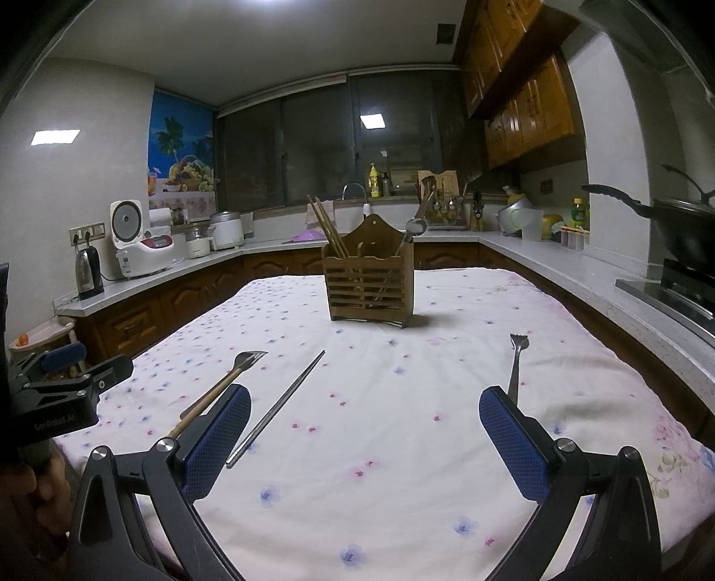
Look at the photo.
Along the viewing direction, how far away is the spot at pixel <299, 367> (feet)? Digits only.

1.1

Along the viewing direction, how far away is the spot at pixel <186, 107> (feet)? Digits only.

5.0

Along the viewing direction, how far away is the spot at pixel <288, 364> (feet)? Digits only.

1.2

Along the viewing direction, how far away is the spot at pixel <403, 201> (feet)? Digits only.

6.1

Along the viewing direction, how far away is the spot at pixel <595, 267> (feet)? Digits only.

1.9

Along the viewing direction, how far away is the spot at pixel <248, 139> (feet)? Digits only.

6.7

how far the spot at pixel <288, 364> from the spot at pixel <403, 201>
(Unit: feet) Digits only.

5.8

